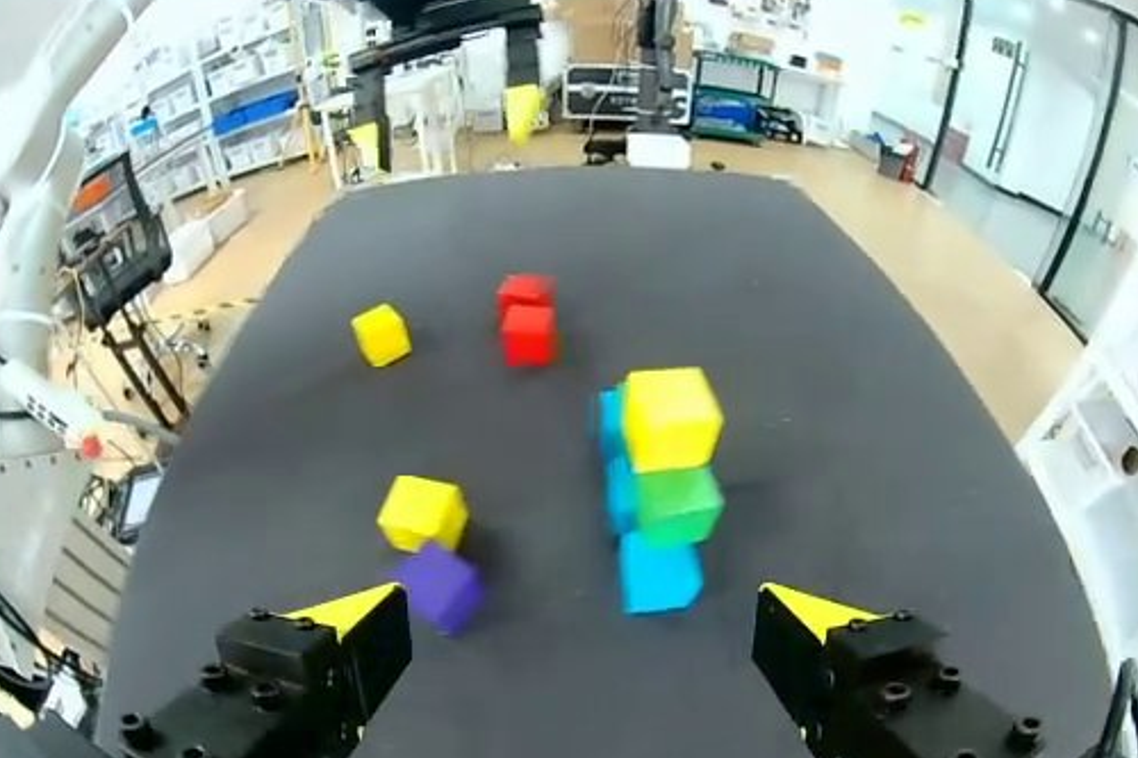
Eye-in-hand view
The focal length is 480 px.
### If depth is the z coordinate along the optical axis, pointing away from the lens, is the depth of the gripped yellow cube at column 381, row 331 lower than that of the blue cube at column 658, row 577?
no

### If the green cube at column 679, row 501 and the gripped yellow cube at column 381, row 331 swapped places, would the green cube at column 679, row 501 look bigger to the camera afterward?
no

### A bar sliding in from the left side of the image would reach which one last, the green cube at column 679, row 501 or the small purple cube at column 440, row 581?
the green cube

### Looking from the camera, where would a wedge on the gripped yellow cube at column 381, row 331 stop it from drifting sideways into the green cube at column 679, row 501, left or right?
right

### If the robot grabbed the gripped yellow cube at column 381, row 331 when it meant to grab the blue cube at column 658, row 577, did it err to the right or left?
left

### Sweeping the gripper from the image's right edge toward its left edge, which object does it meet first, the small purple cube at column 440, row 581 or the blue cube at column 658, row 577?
the blue cube

